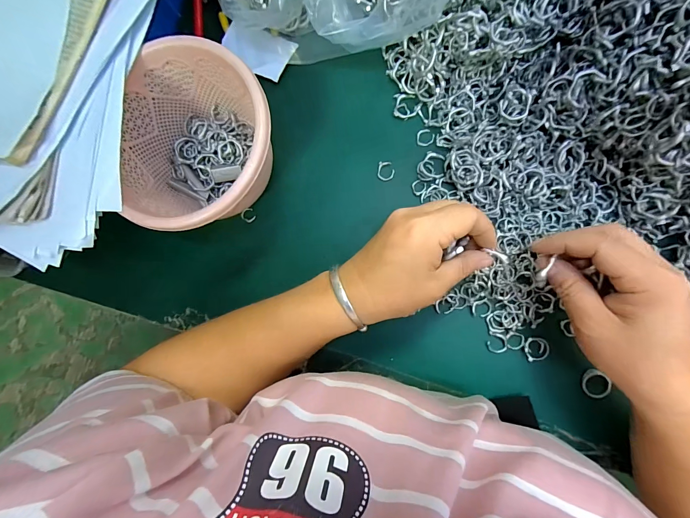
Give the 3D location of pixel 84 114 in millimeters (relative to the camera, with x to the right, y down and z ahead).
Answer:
(-196, -109, 242)

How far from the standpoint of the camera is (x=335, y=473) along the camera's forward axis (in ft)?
0.475

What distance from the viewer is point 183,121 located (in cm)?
32.2

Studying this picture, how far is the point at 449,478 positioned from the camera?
0.508 ft

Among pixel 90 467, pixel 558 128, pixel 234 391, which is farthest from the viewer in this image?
pixel 558 128

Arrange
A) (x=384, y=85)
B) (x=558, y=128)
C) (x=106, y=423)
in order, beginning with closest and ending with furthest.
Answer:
(x=106, y=423), (x=558, y=128), (x=384, y=85)

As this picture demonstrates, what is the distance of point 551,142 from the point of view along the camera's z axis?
28.1 cm

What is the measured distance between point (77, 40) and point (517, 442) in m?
0.420

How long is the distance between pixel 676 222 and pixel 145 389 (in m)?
0.416

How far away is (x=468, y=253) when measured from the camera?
23.5 centimetres

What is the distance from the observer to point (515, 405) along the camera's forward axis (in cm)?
27.5

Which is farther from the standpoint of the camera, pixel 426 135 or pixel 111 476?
pixel 426 135

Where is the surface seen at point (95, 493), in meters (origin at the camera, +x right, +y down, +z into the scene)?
(-0.088, 0.083, 0.113)

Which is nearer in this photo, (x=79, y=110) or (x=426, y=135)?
(x=79, y=110)

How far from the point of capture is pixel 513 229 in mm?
289

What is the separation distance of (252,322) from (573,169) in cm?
29.9

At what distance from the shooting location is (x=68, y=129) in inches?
9.69

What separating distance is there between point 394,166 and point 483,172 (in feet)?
0.264

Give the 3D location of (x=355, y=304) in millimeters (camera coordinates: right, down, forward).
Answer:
(7, 31, 221)

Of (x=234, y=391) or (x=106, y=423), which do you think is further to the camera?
(x=234, y=391)

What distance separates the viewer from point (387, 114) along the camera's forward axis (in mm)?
315

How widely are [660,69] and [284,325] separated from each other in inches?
12.13

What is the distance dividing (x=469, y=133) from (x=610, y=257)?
0.515 feet
